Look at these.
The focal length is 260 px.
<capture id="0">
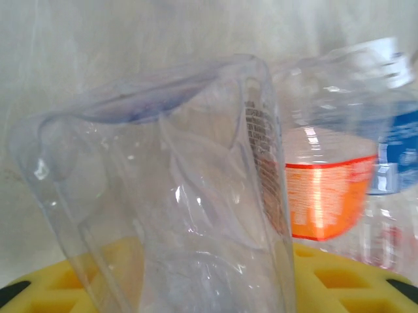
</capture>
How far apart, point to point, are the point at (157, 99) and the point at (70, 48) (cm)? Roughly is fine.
My estimate is 4 cm.
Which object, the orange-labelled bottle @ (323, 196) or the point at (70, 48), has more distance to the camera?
I think the orange-labelled bottle @ (323, 196).
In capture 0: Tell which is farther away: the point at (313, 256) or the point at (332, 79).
The point at (332, 79), I'd say.
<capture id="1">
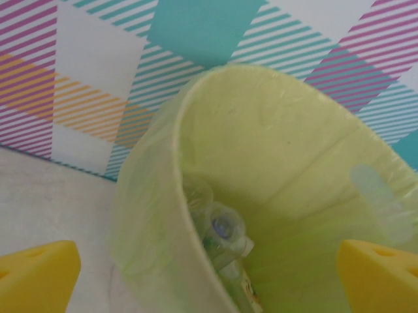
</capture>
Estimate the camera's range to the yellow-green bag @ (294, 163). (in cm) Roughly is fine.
The yellow-green bag @ (294, 163) sits about 31 cm away.
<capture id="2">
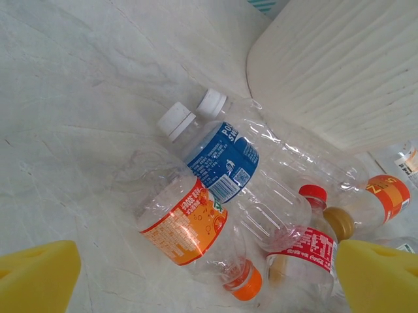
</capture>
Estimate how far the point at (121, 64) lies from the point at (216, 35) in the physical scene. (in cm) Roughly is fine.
15 cm or so.
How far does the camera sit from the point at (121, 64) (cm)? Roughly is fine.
Around 26 cm.
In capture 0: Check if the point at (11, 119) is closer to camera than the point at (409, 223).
yes
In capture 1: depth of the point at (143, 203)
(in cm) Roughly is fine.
The camera is 15 cm from the point at (143, 203).
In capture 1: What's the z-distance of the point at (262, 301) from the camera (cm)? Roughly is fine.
The camera is 35 cm from the point at (262, 301).
